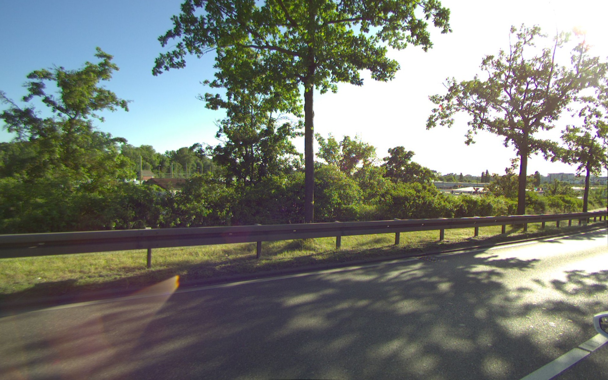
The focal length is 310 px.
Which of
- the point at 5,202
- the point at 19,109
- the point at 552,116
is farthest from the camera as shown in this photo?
the point at 552,116

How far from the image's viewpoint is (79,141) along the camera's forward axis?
12.0 m

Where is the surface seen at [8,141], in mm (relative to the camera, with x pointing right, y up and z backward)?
(-11561, 1887, -12108)

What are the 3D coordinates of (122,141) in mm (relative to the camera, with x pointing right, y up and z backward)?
(-8014, 2154, -13610)

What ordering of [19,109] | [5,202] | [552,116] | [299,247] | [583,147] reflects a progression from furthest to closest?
[583,147]
[552,116]
[19,109]
[5,202]
[299,247]

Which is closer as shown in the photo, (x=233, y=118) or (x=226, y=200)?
(x=226, y=200)

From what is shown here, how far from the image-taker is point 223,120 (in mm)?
13762

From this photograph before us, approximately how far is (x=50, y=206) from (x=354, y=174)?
11525 millimetres

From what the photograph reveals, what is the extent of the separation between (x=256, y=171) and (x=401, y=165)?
14.7 meters

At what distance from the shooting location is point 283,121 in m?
12.7

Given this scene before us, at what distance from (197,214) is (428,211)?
10987 mm

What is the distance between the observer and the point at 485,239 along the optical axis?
9711 millimetres

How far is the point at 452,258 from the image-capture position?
23.5 feet

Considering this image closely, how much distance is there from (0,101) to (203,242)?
11.5 m

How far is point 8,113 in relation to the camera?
11.7 metres

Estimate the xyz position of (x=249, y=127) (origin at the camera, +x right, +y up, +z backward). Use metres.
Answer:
(-2.37, 2.57, -12.93)

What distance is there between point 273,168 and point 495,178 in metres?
26.0

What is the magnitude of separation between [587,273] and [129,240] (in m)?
8.53

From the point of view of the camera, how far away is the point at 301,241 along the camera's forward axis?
742 cm

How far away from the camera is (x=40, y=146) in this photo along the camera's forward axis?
12809 millimetres

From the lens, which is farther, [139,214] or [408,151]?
[408,151]

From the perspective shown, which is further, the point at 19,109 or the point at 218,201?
the point at 19,109

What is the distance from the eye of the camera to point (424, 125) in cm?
1596
